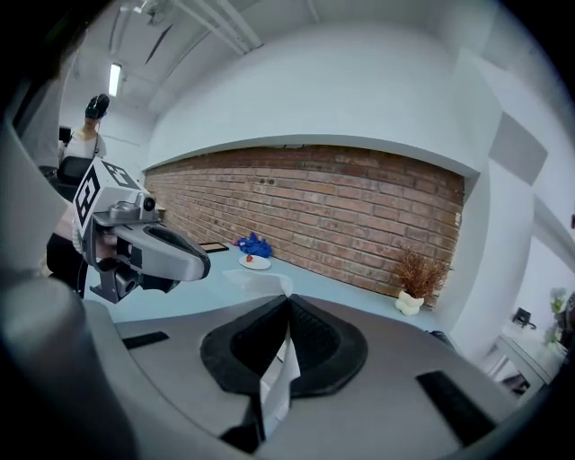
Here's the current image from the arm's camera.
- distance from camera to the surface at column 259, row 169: 33.6 inches.
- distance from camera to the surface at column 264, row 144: 30.0 inches.
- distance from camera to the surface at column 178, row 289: 12.9 inches.
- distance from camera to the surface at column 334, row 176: 26.0 inches.
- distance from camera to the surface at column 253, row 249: 29.4 inches.
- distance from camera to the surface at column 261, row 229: 33.1 inches.
